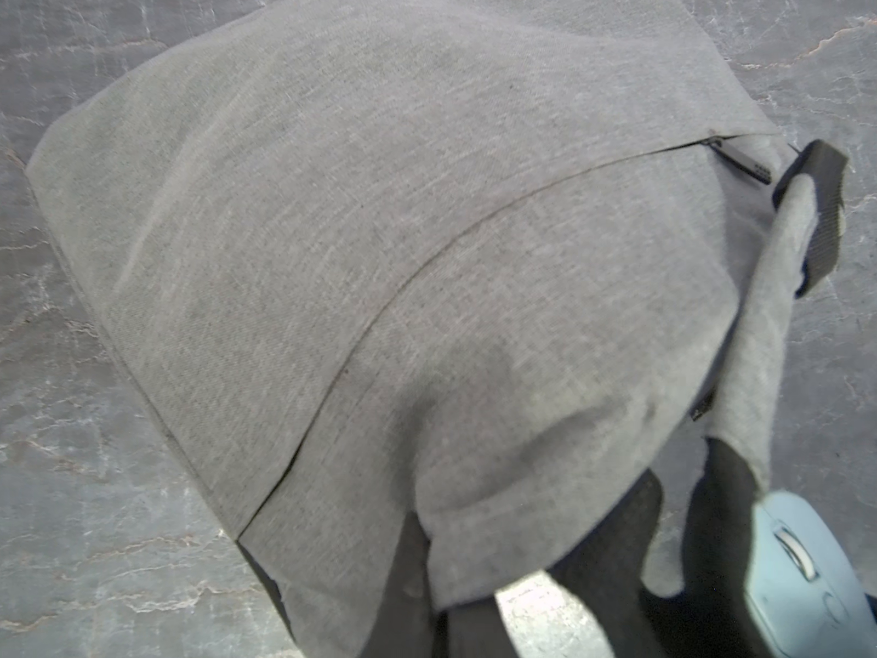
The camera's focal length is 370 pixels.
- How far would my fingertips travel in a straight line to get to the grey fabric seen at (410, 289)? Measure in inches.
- 2.4 in from the fingertips.
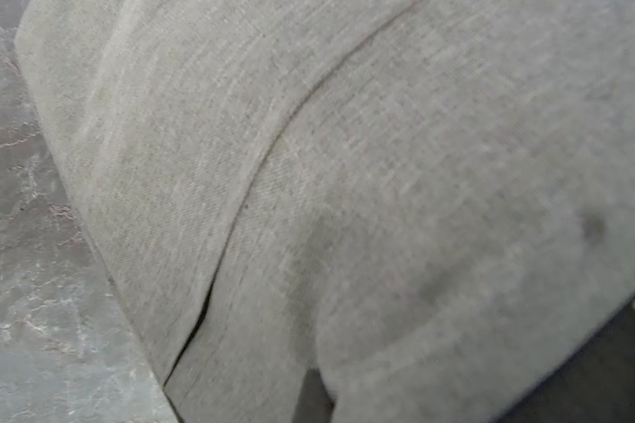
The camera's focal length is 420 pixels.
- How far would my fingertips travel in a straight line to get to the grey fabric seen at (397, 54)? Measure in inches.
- 3.2 in from the fingertips.
